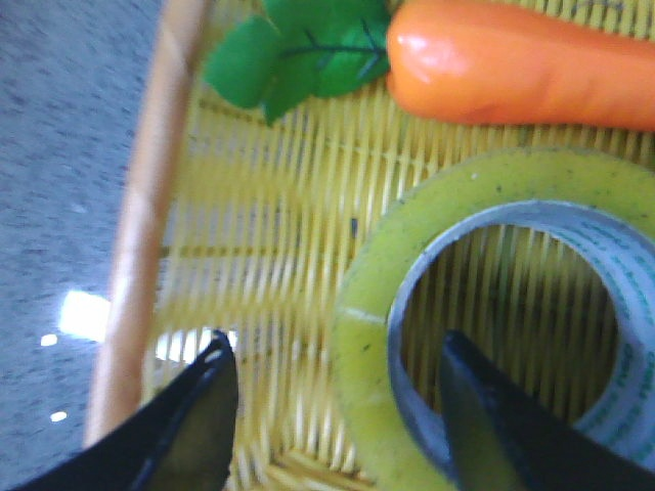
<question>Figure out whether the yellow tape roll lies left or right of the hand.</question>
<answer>Right</answer>
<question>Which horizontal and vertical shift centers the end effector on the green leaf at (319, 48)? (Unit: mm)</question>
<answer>Left: 3 millimetres, up: 70 millimetres</answer>
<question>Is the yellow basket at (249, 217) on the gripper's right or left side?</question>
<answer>Left</answer>
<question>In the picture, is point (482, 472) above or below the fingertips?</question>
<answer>Below</answer>
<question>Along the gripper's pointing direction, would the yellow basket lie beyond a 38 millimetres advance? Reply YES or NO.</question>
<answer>YES</answer>
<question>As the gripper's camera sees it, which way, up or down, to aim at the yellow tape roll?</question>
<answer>Up</answer>
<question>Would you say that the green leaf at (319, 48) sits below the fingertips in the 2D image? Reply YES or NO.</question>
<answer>NO</answer>
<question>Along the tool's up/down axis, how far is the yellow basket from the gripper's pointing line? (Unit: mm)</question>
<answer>Up: 14 millimetres</answer>
